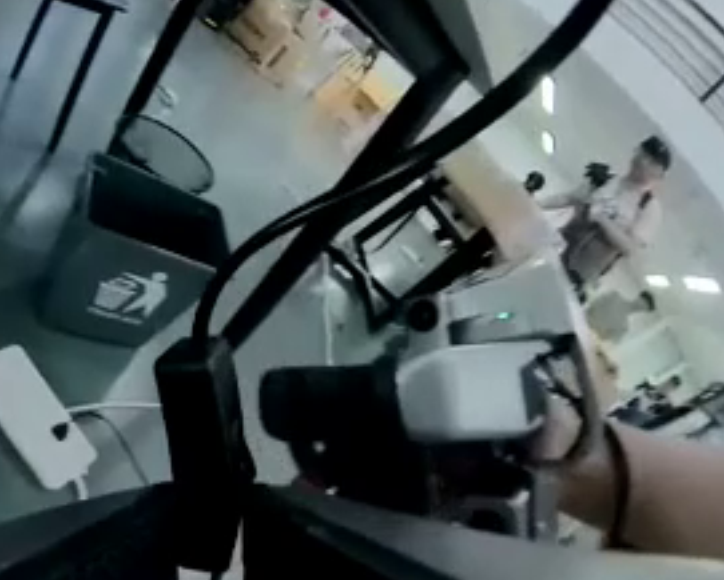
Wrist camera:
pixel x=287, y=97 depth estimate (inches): 136.0
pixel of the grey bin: x=132, y=290
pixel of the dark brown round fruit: Dark brown round fruit not found
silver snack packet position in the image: Not visible
